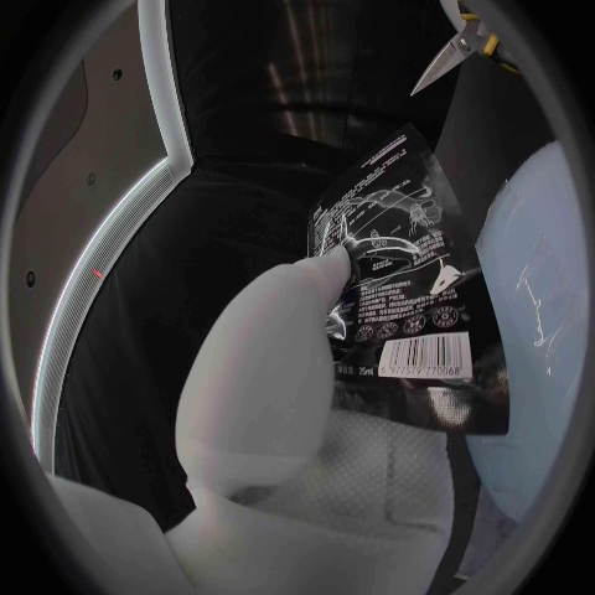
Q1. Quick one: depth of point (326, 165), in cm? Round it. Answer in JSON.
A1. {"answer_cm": 95}

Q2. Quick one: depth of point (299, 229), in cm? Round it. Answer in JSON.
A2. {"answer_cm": 83}

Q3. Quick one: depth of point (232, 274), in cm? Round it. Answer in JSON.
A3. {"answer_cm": 71}

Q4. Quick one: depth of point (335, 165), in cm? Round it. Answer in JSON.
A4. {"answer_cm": 93}

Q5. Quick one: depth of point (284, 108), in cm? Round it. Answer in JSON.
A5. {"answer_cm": 74}

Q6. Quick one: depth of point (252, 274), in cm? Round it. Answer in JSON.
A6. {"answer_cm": 71}

